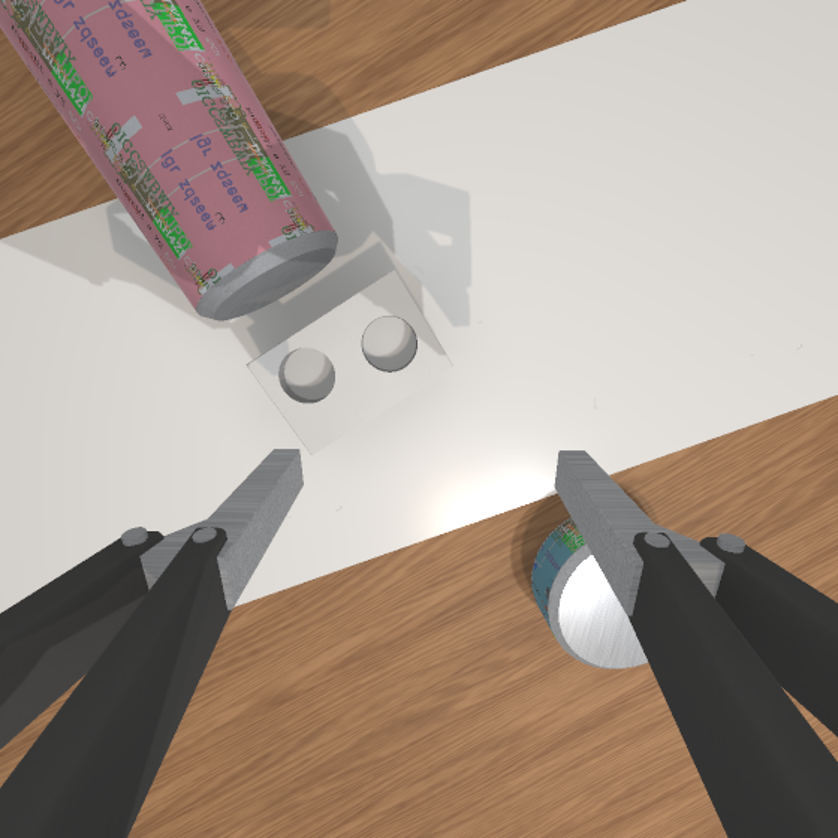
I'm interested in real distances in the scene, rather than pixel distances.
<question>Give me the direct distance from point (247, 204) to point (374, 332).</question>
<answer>around 0.075 m</answer>
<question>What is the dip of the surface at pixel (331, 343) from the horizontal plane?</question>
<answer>around 0°</answer>
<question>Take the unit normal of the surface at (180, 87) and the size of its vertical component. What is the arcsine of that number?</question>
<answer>around 66°</answer>
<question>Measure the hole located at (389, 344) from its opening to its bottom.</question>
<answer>around 0.011 m</answer>
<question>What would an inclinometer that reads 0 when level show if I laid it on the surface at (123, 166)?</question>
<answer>around 34°</answer>
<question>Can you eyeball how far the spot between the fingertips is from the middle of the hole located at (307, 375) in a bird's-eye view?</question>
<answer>around 0.055 m</answer>
